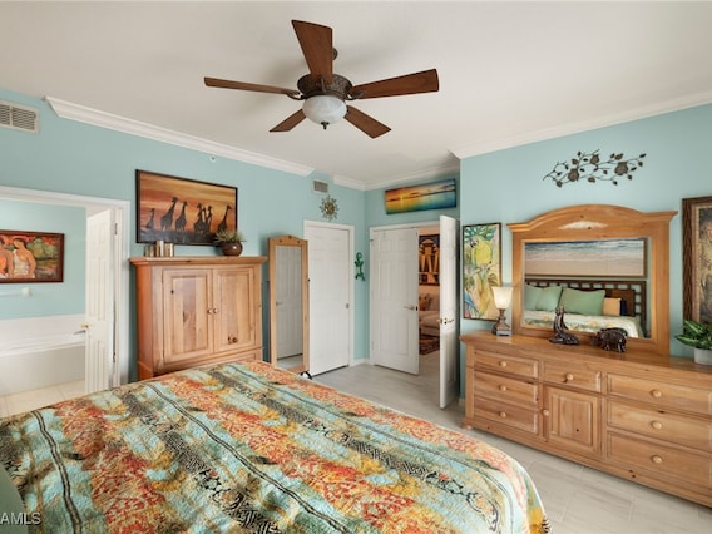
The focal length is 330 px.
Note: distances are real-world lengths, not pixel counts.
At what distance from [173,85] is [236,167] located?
4.40 feet

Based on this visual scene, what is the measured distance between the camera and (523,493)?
1.26 meters

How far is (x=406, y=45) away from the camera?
72.2 inches

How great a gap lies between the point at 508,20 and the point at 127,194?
3004 mm

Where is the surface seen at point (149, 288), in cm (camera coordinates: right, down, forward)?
(-162, 17, 262)

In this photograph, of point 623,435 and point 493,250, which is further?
point 493,250

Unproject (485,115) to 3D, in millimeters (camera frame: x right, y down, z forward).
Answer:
(1047, -1220, 2699)

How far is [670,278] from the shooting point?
247 centimetres

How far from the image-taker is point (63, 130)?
2523 millimetres

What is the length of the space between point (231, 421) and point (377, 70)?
6.97 ft

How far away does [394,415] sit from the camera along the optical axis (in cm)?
164

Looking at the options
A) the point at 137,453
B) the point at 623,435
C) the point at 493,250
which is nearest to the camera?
the point at 137,453

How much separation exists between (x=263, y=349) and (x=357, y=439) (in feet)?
8.55

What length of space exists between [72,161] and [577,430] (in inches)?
169

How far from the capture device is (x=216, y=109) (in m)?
2.60

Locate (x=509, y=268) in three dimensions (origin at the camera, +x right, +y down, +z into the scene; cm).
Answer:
(147, 2, 320)

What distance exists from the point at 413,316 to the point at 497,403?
184 cm

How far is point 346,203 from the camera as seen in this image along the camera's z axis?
4.82 meters

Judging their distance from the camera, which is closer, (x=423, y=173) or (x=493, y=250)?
(x=493, y=250)

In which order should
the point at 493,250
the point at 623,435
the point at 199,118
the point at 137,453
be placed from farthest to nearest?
the point at 493,250 → the point at 199,118 → the point at 623,435 → the point at 137,453

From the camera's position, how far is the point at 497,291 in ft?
9.99

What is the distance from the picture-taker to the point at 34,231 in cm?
405

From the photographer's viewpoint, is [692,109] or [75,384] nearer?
[692,109]
